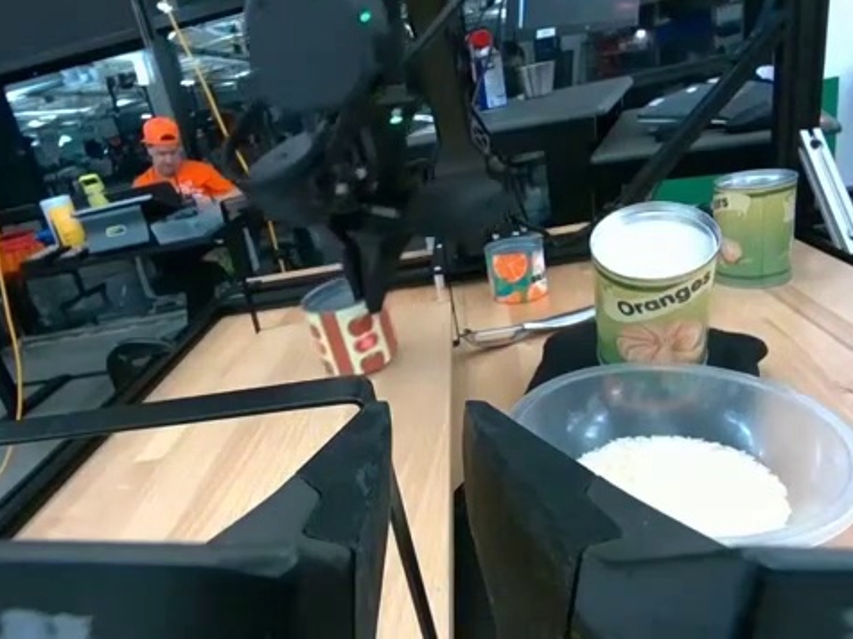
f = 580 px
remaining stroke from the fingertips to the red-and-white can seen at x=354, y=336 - 33 centimeters
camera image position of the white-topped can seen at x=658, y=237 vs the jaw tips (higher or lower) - higher
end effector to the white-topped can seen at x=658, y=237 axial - 23 centimeters
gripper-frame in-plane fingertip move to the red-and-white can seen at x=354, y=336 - left 2 centimeters, down 11 centimeters
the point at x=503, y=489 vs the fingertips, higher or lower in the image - lower
